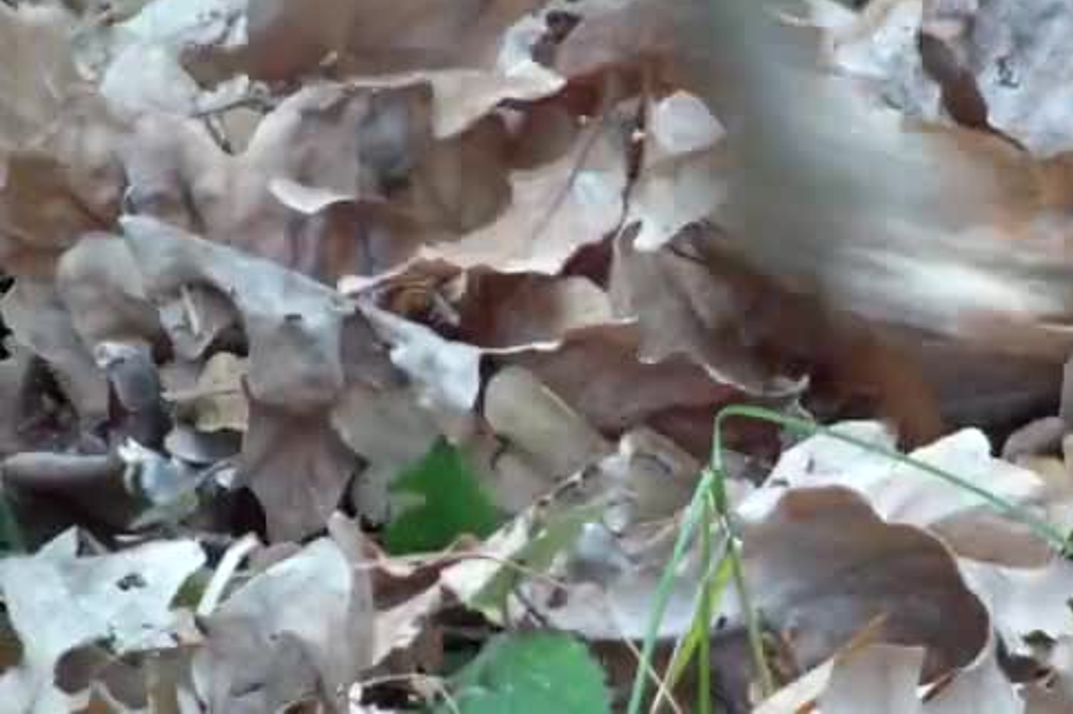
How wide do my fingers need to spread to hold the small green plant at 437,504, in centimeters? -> about 3.6 cm
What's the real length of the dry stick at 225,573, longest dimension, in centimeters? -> about 3.0 cm
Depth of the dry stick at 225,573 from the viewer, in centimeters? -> about 112.3 cm
